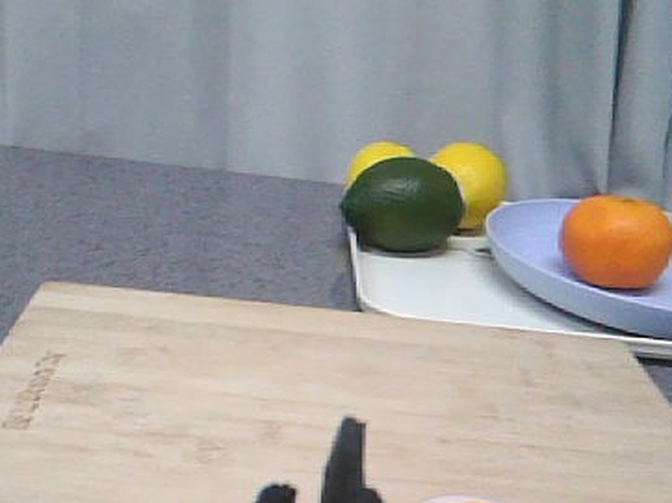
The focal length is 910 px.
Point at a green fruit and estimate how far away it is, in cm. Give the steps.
Position in the image: (403, 205)
Endpoints: (340, 205), (463, 205)
Size in the image = 463 - 340 = 123 px
Physical size: about 8.6 cm
Depth = focal length * physical size / size in the image = 910 * 8.6 / 123 = 63.6 cm
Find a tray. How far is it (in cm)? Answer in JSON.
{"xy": [457, 284], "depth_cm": 61.9}
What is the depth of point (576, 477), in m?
0.386
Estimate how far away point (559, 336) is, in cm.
51.9
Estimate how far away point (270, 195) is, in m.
0.758
